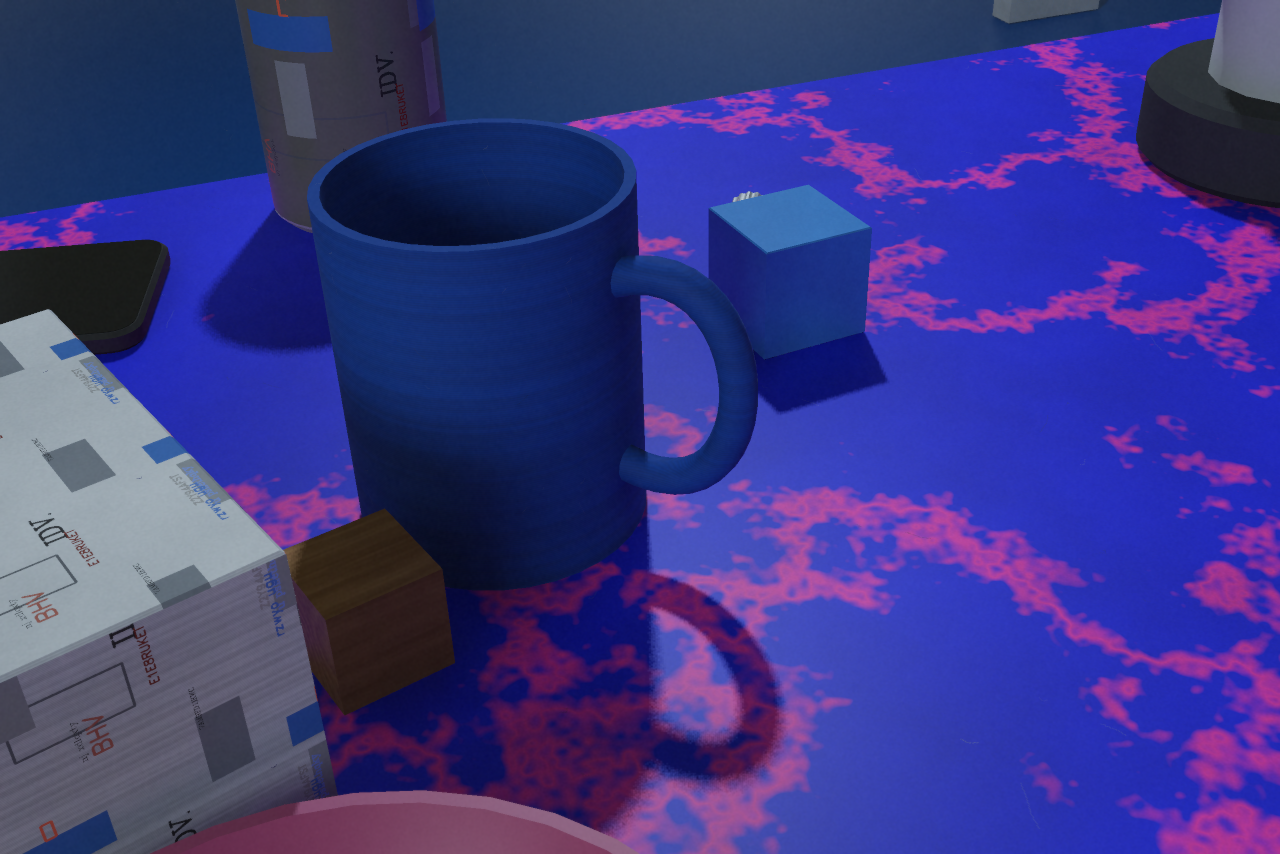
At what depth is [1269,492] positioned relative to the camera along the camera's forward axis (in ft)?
1.31

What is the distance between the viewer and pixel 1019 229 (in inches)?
21.42

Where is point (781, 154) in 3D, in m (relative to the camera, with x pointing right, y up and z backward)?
(0.062, 0.119, -0.613)

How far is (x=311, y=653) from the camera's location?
34.1 centimetres

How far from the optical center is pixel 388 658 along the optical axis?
33.5cm

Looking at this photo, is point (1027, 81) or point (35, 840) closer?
point (35, 840)

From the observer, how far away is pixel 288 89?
52.1cm

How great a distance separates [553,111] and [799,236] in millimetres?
2464

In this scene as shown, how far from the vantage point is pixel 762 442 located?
1.399 ft

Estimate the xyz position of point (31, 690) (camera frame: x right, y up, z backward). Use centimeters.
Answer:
(-10.3, -4.4, -23.6)

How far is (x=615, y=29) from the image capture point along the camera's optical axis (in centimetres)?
326.9

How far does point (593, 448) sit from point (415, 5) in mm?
239

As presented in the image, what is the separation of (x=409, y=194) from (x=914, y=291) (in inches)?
7.93

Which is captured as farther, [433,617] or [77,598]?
[433,617]

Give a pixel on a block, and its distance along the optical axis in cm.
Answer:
(370,609), 32.5 cm

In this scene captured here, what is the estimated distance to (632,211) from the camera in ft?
1.14

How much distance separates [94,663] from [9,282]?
0.32 meters

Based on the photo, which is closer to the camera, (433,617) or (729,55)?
(433,617)
